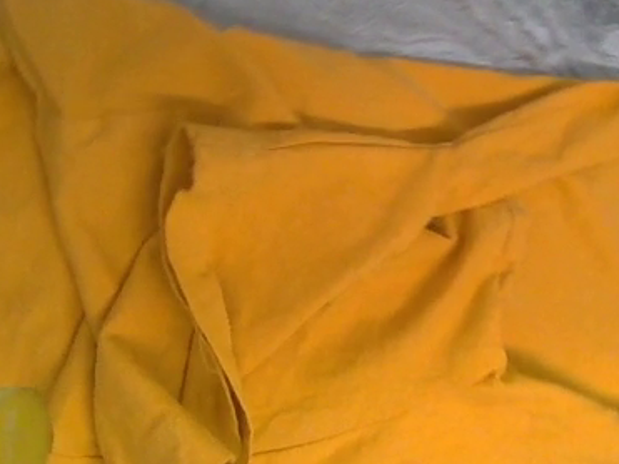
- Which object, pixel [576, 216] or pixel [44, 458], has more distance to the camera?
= pixel [576, 216]
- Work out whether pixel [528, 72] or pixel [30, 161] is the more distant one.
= pixel [528, 72]
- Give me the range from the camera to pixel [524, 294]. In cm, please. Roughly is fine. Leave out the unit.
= 32
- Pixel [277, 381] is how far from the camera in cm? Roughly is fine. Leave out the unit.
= 27
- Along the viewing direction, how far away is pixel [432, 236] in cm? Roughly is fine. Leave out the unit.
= 29
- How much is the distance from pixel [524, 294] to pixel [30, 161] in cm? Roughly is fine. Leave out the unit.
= 23
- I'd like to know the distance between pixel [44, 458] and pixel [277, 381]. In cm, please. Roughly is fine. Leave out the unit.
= 17
